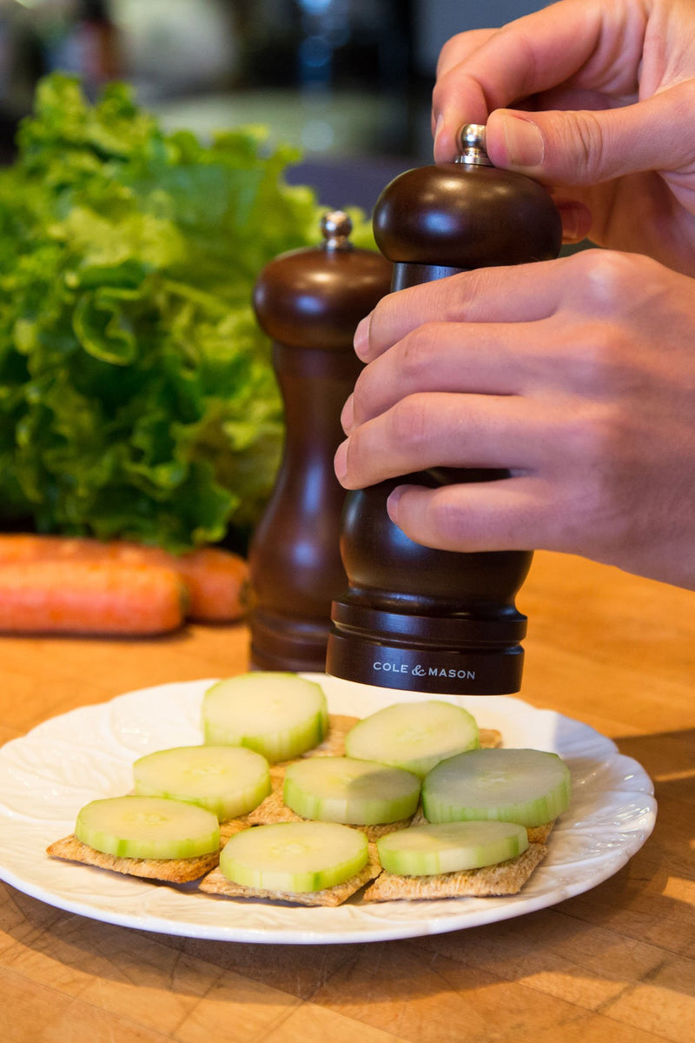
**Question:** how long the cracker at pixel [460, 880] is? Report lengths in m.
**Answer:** 0.052 metres

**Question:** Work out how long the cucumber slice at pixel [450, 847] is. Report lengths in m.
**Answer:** 0.042 metres

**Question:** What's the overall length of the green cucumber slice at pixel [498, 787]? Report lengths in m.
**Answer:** 0.045 metres

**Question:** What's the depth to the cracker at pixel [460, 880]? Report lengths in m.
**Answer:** 0.501 metres

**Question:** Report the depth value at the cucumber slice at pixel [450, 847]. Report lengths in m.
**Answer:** 0.501 metres

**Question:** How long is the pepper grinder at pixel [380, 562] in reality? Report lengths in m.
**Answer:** 0.163 metres

